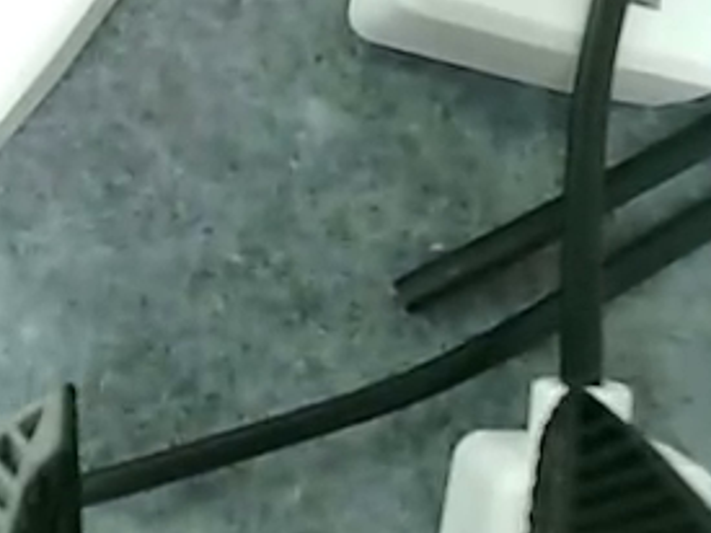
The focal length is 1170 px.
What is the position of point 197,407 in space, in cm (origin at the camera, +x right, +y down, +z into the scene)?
(-1.8, 1.6, 13.6)

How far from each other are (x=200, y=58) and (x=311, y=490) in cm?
5.3

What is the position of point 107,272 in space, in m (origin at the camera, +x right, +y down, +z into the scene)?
(-0.029, 0.001, 0.135)

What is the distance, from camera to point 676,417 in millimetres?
152

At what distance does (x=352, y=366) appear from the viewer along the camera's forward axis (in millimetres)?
140

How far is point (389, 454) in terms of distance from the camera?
0.464 ft

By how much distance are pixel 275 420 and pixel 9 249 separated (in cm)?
3.7

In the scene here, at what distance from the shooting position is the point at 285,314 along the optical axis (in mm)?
140

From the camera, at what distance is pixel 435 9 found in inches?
4.93

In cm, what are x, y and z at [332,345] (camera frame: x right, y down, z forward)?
(-0.3, 0.9, 14.2)

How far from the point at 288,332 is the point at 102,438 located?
2.5cm

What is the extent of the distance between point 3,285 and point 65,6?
35 millimetres

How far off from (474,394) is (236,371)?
0.094 ft

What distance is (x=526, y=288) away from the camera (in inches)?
5.74

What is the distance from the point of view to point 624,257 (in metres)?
0.15

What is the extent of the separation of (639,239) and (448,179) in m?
0.02

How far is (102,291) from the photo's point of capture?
13.5cm

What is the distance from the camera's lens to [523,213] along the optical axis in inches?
5.70
